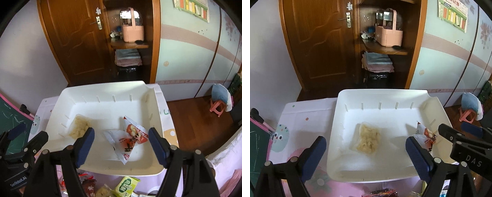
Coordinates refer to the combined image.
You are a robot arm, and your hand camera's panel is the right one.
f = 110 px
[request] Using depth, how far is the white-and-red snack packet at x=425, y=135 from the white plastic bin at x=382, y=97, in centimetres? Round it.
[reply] It's about 17 cm.
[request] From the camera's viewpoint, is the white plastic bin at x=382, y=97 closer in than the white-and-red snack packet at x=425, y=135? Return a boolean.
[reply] false
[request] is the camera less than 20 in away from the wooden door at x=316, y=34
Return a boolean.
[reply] false
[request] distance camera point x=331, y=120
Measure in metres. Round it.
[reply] The camera is 0.33 m from point x=331, y=120.
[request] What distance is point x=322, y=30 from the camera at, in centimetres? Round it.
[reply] Looks like 93 cm.
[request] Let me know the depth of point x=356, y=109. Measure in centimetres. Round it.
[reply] Its depth is about 36 cm.
